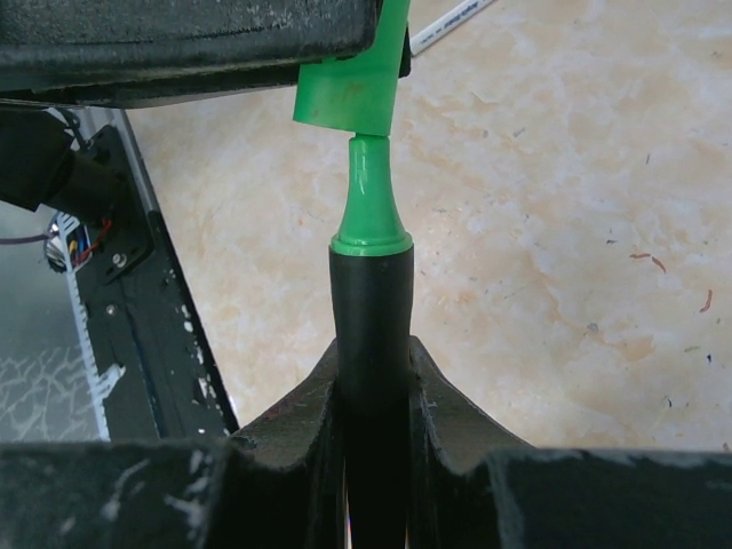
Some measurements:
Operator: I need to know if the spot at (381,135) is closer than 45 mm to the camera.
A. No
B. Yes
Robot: A.
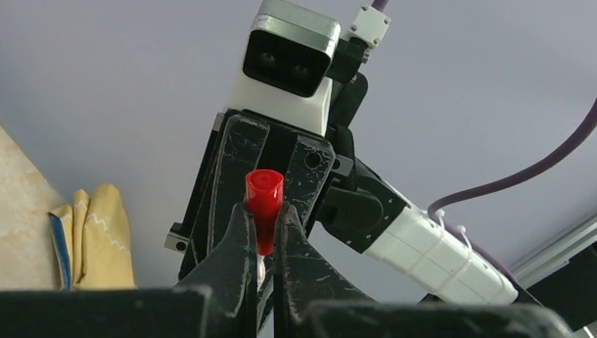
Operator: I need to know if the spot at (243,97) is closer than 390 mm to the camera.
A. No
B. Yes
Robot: B.
